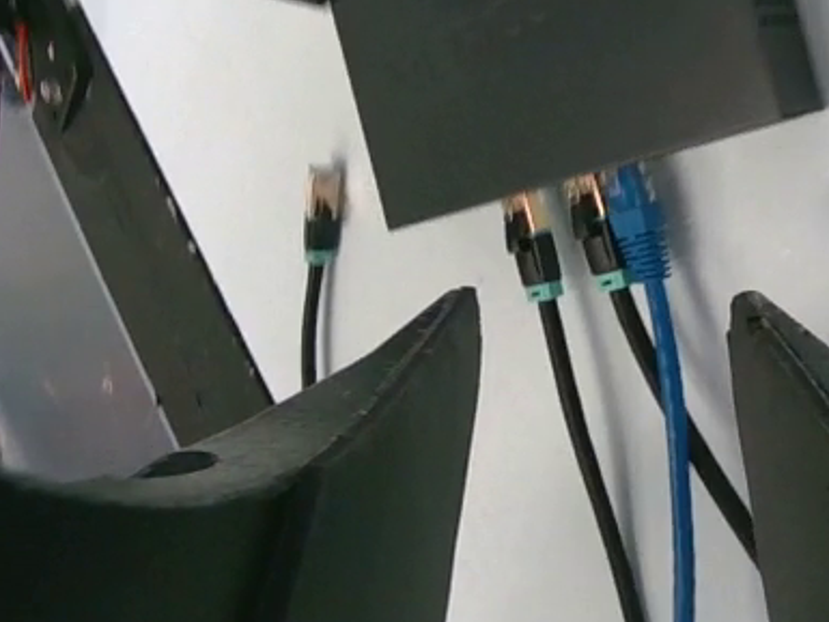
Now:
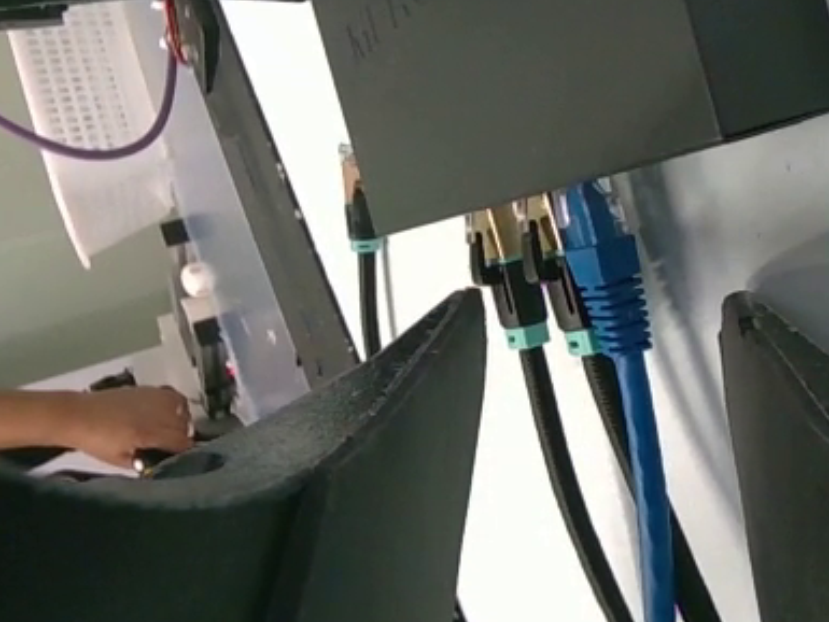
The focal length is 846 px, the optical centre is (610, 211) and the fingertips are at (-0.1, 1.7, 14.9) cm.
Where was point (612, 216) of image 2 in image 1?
[645, 189]
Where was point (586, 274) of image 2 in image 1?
[628, 227]
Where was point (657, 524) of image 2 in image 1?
[678, 415]
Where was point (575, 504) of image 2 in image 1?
[582, 431]
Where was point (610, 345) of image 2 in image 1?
[643, 275]
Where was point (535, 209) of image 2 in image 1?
[584, 186]
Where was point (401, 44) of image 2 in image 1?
[463, 74]
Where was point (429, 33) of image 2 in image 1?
[503, 63]
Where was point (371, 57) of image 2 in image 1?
[418, 83]
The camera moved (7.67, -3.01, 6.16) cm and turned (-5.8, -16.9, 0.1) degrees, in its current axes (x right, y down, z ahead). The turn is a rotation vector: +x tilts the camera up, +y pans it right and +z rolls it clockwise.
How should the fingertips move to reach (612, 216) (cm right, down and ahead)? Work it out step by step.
Same point in image 1: (645, 189)
Lens distortion: small
Without the rotation = (645, 189) rotated by (5.8, 16.9, -0.1) degrees = (907, 98)
Shift in x = 907 - 612 = 295 px
Pixels from centre = 907 - 610 = 297 px
Depth = (focal length * move right - pixels from centre * move ahead) / shift = (846 * 7.67 - 297 * 6.16) / 295 = (6488.82 - 1829.52) / 295 = 4659.3 / 295 = 15.8 cm
Right of the camera = (x - centre x) * depth / focal length = (612 - 610) * 15.8 / 846 = 0.0 cm
Down from the camera = (y - centre y) * depth / focal length = (216 - 211) * 15.8 / 846 = 0.1 cm
Offset = (right, down, depth) - fingertips = (0.0, 0.1, 15.8) - (-0.1, 1.7, 14.9) = (0.1, -1.6, 0.9) cm
Would closing now pinch that exact spot? no
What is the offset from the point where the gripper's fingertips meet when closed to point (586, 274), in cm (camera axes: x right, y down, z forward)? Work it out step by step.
Same point in image 1: (628, 227)
Lens distortion: small
Without the rotation = (628, 227) rotated by (5.8, 16.9, -0.1) degrees = (888, 139)
Shift in x = 888 - 586 = 302 px
Pixels from centre = 888 - 610 = 278 px
Depth = (focal length * move right - pixels from centre * move ahead) / shift = (846 * 7.67 - 278 * 6.16) / 302 = (6488.82 - 1712.48) / 302 = 4776.34 / 302 = 15.8 cm
Right of the camera = (x - centre x) * depth / focal length = (586 - 610) * 15.8 / 846 = -0.4 cm
Down from the camera = (y - centre y) * depth / focal length = (274 - 211) * 15.8 / 846 = 1.2 cm
Offset = (right, down, depth) - fingertips = (-0.4, 1.2, 15.8) - (-0.1, 1.7, 14.9) = (-0.3, -0.5, 0.9) cm
Would closing now pinch that exact spot? maybe
